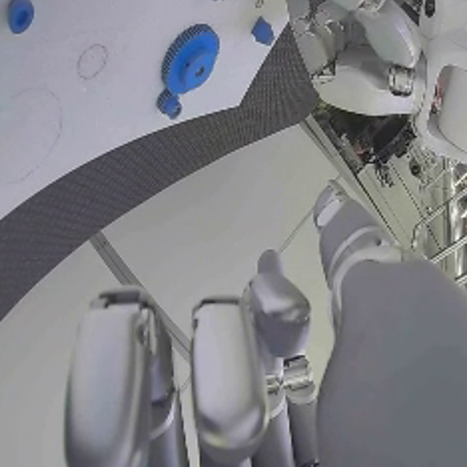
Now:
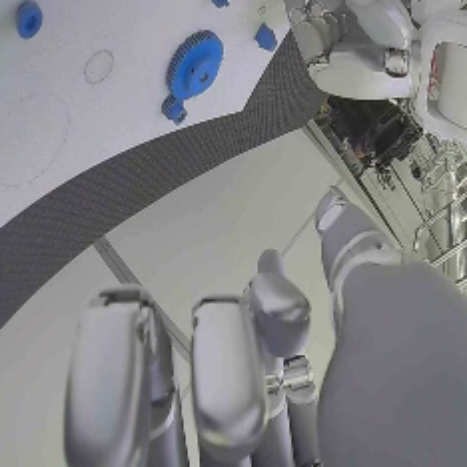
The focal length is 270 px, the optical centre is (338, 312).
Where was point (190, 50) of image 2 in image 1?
[186, 44]
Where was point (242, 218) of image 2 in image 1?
[240, 214]
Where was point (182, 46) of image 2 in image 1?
[177, 40]
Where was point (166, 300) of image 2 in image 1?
[165, 299]
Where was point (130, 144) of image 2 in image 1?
[125, 139]
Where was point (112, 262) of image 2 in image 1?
[110, 259]
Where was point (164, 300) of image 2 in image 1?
[164, 299]
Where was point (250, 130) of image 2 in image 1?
[247, 125]
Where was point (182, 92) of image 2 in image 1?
[178, 87]
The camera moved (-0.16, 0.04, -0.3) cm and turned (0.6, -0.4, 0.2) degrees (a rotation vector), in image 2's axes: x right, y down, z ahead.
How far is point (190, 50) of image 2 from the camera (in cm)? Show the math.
Match in image 1: (186, 44)
Lens distortion: too large to triangulate
Depth ≈ 17.8 cm
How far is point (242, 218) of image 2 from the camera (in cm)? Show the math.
Match in image 1: (240, 214)
Lens distortion: too large to triangulate
Depth ≈ 121.1 cm
